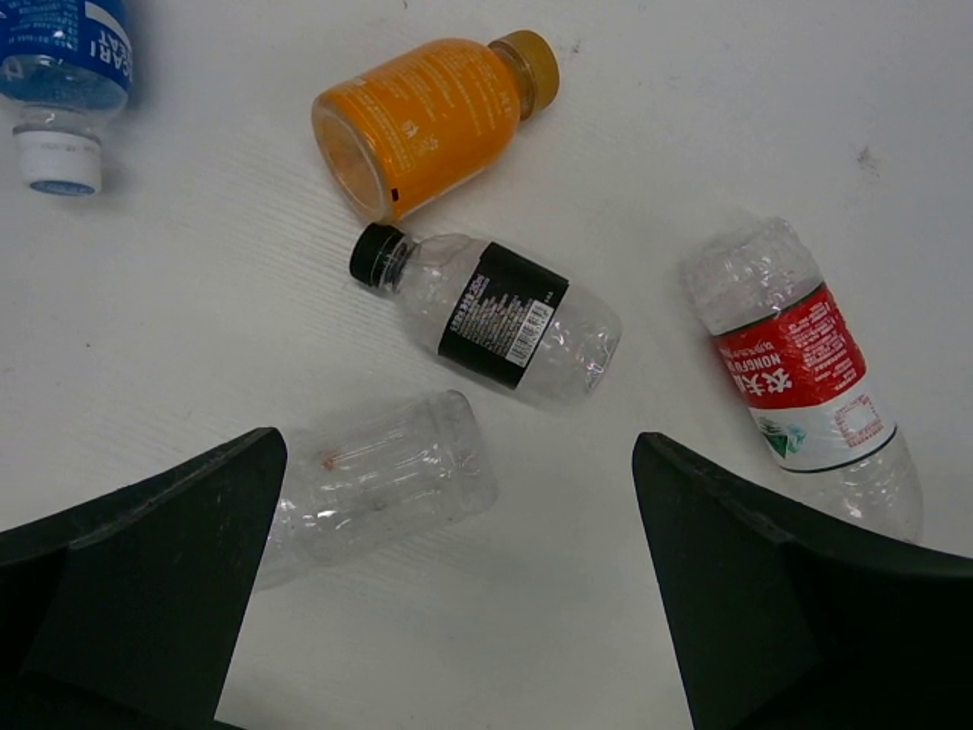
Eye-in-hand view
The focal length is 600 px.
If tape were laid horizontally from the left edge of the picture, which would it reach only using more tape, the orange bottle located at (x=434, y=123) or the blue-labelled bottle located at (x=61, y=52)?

The orange bottle.

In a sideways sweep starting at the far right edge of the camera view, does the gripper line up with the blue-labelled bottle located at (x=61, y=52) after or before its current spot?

After.

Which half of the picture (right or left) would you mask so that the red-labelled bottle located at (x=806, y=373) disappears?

Right.

